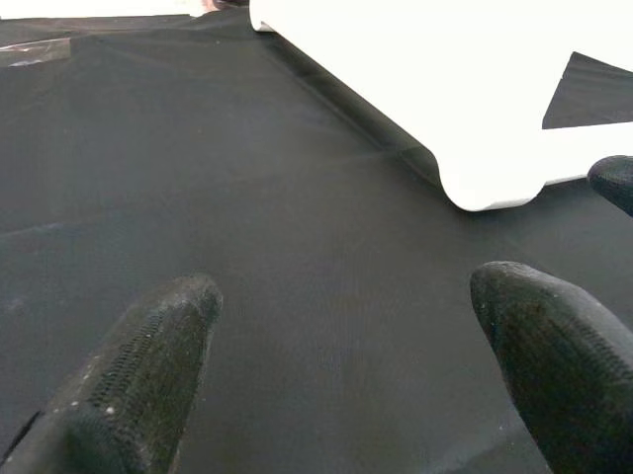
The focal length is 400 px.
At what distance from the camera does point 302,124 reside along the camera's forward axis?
1.328ft

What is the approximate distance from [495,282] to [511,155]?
21.1 cm

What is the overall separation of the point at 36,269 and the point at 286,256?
14.8cm

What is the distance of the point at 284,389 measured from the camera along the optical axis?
0.625 ft

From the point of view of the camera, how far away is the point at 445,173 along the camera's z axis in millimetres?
314

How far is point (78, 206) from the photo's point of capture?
0.29 meters

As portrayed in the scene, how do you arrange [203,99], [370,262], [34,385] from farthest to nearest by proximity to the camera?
1. [203,99]
2. [370,262]
3. [34,385]

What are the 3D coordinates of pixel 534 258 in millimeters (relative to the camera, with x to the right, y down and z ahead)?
(143, 15, 268)

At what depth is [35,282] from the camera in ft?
0.75

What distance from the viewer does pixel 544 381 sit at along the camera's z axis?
0.242 feet

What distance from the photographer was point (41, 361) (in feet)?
0.64

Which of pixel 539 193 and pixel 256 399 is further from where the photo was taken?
pixel 539 193

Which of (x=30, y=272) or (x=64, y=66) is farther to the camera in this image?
(x=64, y=66)

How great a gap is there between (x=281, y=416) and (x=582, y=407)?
0.14 meters

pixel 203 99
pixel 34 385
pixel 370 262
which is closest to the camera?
pixel 34 385

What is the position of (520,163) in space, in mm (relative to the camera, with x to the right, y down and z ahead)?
(137, -50, 276)

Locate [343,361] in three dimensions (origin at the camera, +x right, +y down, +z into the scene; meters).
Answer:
(0.012, 0.063, 0.203)

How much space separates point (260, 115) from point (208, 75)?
0.13 metres

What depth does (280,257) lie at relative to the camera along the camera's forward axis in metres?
0.26

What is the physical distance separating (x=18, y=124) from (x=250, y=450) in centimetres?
38.1

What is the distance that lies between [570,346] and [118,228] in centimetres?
27.0

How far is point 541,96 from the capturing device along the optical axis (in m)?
0.25
